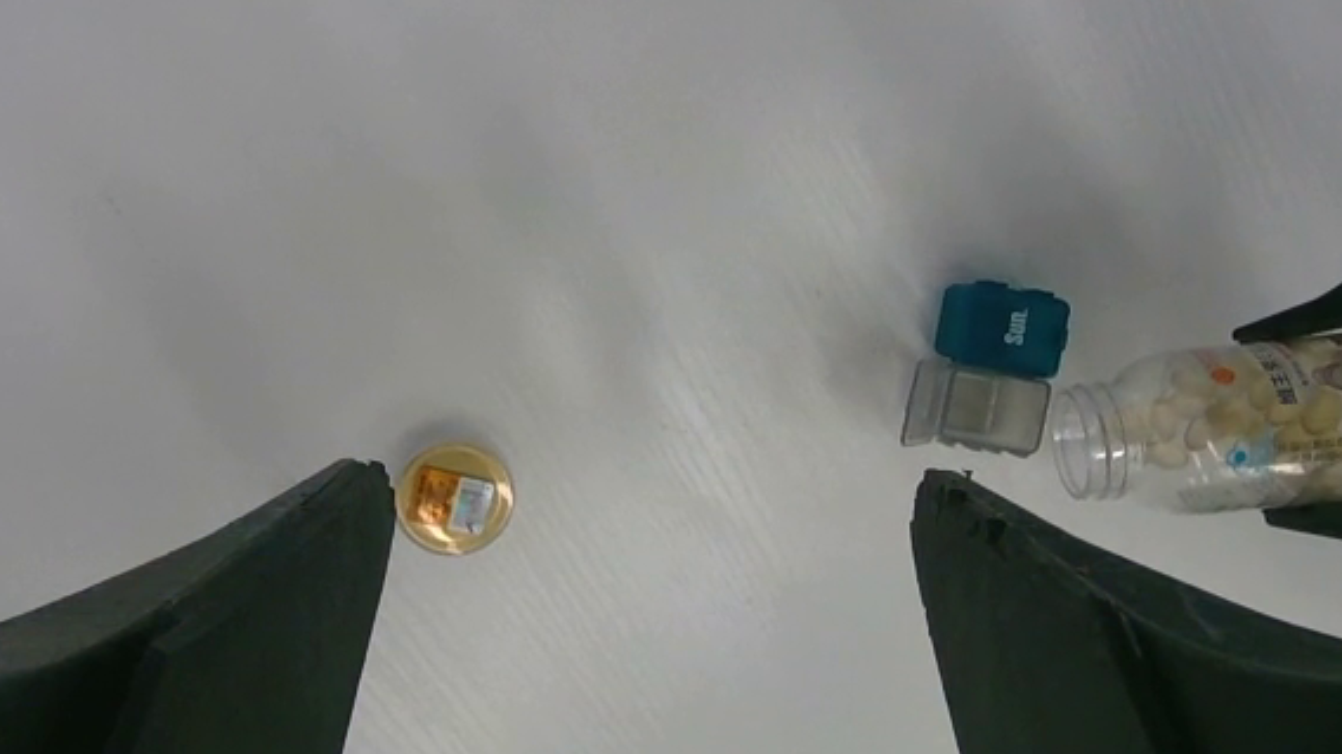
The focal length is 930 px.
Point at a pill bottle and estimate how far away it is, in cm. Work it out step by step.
Pixel: (1312, 419)
Endpoints: (1230, 345), (1247, 507)
Size in the image = √((1247 - 1230)² + (507 - 345)²) = 163 px
Physical size ≈ 4.8 cm
Distance = focal length × physical size / size in the image = 930 × 4.8 / 163 = 27.4 cm
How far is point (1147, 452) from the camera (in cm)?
27.1
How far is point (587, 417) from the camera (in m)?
0.319
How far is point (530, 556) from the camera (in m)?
0.321
